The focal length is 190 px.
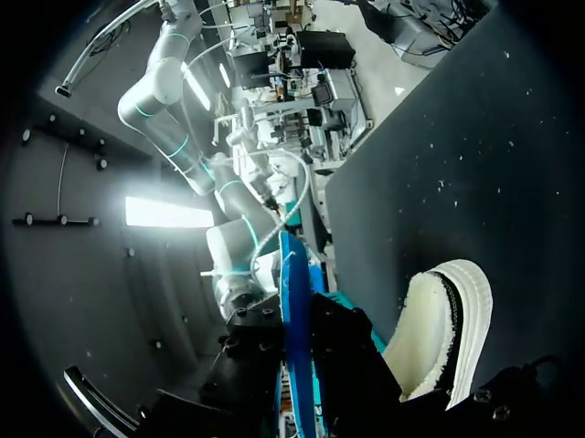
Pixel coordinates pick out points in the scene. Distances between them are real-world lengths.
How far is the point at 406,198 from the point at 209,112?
16.172 feet

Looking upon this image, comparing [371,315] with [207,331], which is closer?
[371,315]

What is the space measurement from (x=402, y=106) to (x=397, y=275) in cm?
22.8

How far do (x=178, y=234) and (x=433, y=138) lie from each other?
3906 millimetres

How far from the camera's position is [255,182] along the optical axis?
139.0 cm

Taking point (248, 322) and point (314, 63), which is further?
point (314, 63)

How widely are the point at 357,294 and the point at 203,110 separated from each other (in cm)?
477.3

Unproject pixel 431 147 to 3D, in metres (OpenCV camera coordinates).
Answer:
(0.129, -0.074, 0.142)

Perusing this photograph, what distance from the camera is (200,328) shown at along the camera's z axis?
331.9 centimetres

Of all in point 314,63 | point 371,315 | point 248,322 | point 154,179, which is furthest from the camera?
point 154,179

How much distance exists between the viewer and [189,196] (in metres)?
3.334

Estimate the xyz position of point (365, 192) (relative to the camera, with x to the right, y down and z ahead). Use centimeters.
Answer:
(12.4, -5.7, 33.7)

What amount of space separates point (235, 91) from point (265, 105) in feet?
13.467

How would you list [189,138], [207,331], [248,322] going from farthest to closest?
1. [207,331]
2. [189,138]
3. [248,322]

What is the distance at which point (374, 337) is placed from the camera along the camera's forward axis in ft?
1.107

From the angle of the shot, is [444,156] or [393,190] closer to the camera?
[444,156]

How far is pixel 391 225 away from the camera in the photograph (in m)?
0.256

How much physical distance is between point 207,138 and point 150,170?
207.1 cm

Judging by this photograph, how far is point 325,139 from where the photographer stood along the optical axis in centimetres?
289.3

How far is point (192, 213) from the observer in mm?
2732

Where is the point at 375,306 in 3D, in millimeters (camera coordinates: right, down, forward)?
(157, 167, 345)

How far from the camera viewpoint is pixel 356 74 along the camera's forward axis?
1.402m

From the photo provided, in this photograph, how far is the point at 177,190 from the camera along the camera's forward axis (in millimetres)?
2972
